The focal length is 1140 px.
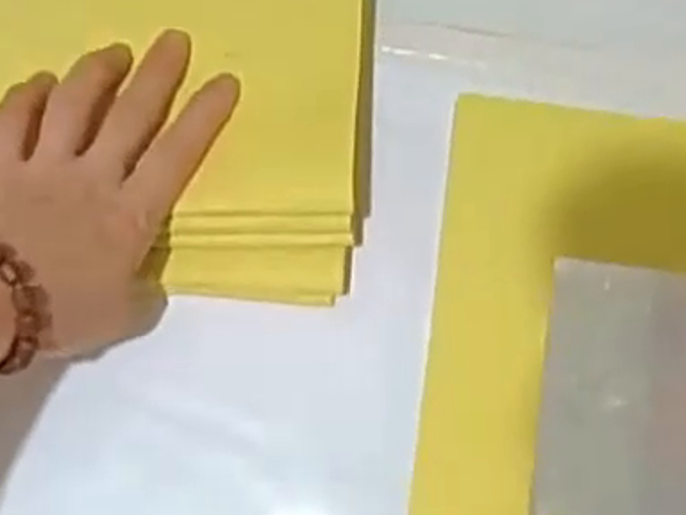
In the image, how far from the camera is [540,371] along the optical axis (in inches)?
17.99

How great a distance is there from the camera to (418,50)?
531 millimetres

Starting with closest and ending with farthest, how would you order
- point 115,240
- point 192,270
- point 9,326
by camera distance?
point 9,326 → point 115,240 → point 192,270

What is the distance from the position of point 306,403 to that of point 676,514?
15.7 centimetres

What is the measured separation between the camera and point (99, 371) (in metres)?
0.489

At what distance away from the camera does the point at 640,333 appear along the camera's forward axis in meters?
0.460

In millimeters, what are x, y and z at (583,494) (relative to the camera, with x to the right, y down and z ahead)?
(93, 91, 439)

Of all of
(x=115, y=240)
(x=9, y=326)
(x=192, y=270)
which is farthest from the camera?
(x=192, y=270)

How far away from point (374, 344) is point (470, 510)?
3.48 inches

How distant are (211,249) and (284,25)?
9.9 centimetres

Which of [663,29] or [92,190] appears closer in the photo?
[92,190]

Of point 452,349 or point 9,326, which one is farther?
point 452,349

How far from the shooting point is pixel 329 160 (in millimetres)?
467

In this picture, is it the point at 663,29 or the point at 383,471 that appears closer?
the point at 383,471

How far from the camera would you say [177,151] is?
1.531 ft

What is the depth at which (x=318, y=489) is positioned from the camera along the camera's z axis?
1.560ft

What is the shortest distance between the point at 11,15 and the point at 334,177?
0.162 meters

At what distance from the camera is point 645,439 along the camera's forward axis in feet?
1.467

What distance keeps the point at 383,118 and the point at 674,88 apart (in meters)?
0.133

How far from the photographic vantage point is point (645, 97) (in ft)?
1.700

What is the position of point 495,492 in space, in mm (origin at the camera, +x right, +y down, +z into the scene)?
(59, 91, 442)

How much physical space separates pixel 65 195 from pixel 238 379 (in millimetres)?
112

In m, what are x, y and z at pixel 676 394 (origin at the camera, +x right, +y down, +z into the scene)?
(0.133, 0.054, 0.453)
